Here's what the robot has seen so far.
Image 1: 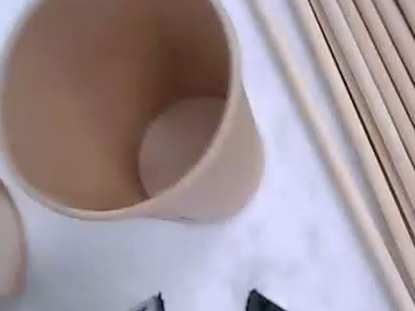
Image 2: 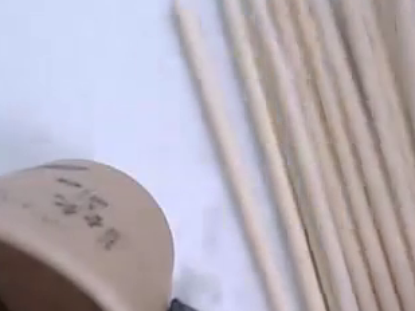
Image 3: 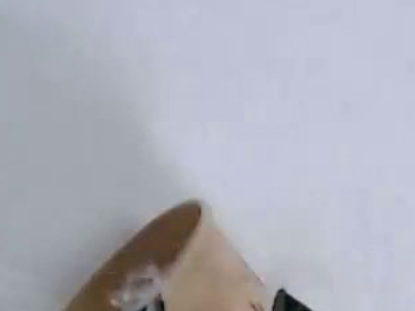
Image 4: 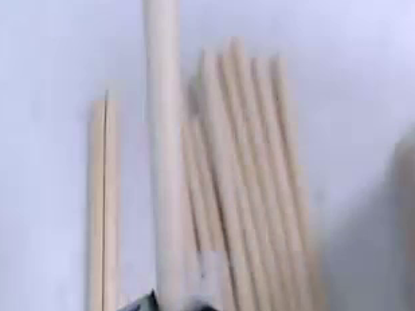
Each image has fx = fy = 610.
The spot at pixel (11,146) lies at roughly 25.3 centimeters from the camera.
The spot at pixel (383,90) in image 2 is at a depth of 19.8 centimeters.
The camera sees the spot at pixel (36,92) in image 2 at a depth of 21.4 centimeters.
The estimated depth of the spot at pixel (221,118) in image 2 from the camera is 20.6 centimeters.
